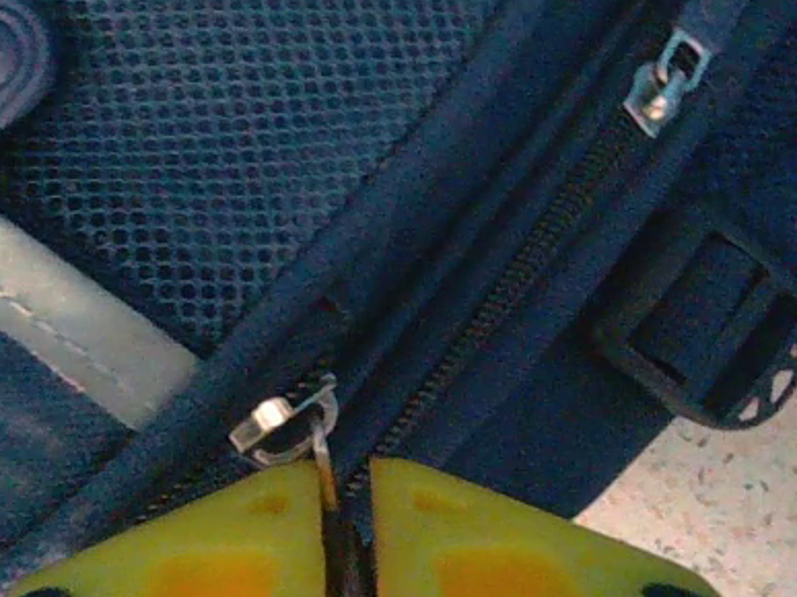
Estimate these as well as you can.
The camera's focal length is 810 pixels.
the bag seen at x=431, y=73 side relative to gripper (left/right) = right
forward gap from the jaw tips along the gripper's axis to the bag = 0.034 m
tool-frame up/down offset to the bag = up by 0.041 m
